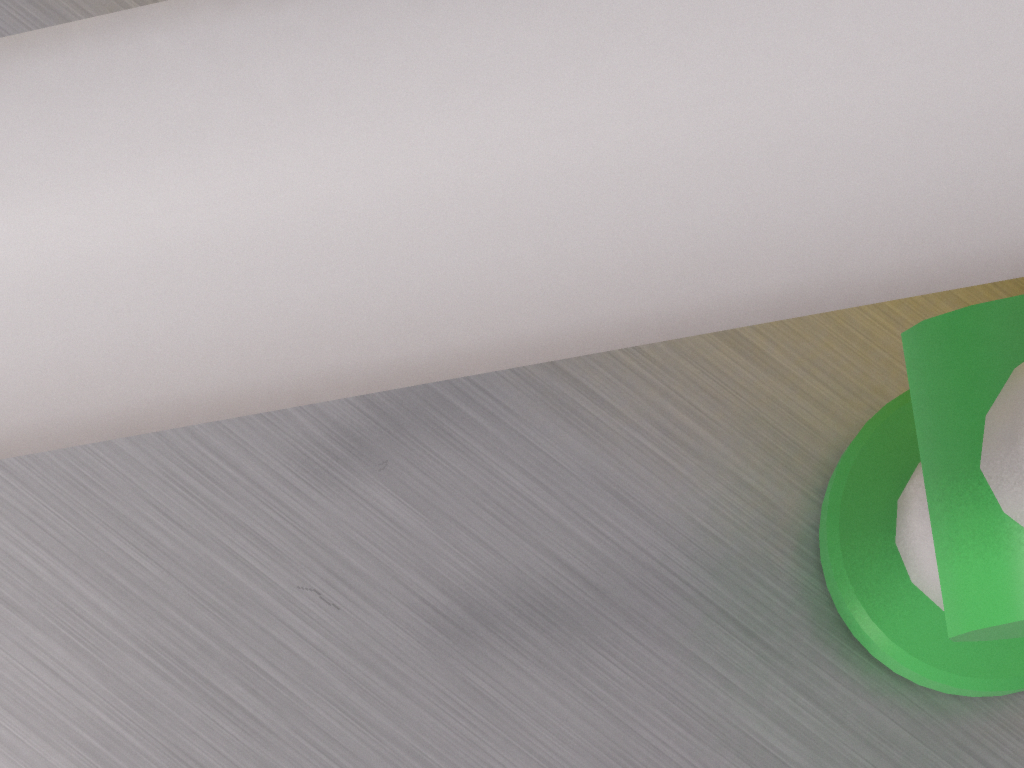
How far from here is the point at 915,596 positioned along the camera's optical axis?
1116mm

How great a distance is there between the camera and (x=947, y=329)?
94.6cm

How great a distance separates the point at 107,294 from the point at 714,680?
2.279 feet

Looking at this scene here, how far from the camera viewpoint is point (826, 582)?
114.6 cm

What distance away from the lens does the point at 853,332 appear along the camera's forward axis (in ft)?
3.83

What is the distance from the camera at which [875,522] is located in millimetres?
1120

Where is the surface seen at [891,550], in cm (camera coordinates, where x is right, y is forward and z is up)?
(13.3, 111.9, -5.8)

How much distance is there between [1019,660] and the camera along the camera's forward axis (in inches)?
43.80

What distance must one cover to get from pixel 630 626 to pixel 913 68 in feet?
2.38

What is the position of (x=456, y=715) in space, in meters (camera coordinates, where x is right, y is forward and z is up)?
(-0.020, 1.144, -0.119)

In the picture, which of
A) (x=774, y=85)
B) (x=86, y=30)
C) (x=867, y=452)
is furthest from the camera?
(x=867, y=452)

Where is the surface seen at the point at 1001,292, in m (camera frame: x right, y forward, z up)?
(0.180, 1.170, 0.034)

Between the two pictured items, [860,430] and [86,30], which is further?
[860,430]

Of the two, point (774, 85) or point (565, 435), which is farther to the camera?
point (565, 435)

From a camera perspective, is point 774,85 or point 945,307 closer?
point 774,85

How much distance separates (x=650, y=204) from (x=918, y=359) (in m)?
0.52

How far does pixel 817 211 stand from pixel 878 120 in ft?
0.05

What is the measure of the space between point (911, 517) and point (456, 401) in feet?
0.60

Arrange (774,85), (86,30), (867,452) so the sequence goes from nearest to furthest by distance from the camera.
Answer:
(774,85) → (86,30) → (867,452)

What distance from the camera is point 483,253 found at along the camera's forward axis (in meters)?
0.46

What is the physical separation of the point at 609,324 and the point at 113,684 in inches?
27.75

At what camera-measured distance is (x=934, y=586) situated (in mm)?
1091

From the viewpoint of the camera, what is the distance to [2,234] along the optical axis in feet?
1.56
